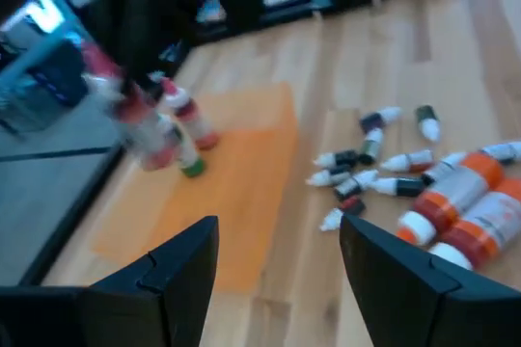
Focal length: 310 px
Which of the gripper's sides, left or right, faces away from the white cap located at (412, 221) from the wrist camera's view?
Left
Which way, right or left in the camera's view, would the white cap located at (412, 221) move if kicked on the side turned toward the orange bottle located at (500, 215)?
Left
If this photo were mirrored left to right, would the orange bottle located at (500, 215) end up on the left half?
Yes
